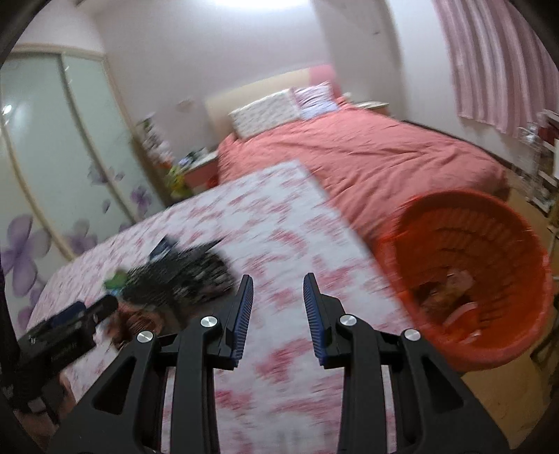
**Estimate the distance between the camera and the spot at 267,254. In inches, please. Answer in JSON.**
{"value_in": 11.1}

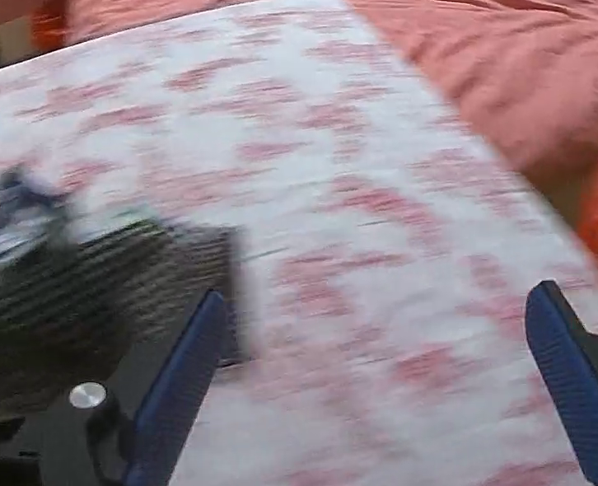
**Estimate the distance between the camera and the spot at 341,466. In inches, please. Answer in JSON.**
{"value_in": 6.9}

